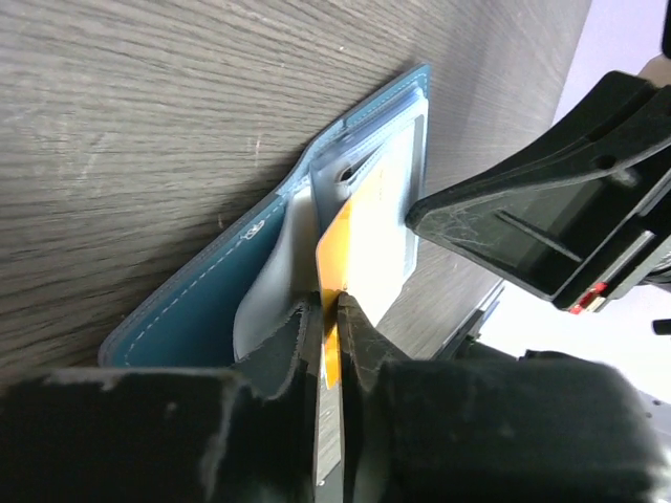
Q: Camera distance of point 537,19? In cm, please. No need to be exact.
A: About 33 centimetres.
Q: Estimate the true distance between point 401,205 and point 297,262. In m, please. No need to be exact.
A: Roughly 0.06 metres.
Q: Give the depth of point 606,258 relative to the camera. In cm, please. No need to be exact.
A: Somewhere near 18 centimetres.
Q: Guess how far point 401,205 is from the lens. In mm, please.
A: Point 401,205 sits about 176 millimetres away.
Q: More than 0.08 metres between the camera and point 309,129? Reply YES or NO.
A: YES
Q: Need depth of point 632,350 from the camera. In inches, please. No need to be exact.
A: The depth is 25 inches.
